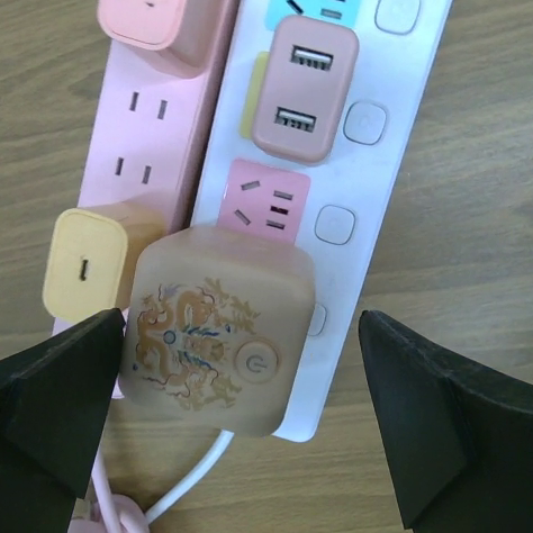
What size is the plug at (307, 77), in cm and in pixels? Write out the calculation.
True size ≈ 3.9 cm
Opposite edges: (287, 159), (321, 21)
Apparent size = √((321 − 287)² + (159 − 21)²) = 142 px
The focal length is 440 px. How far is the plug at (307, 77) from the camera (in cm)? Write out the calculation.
Distance = focal length × true size / apparent size = 440 × 3.9 / 142 = 12.1 cm
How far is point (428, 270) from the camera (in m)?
0.21
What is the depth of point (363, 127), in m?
0.17
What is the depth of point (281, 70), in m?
0.13
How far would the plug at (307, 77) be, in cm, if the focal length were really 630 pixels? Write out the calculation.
Distance = focal length × true size / apparent size = 630 × 3.9 / 142 = 17.3 cm
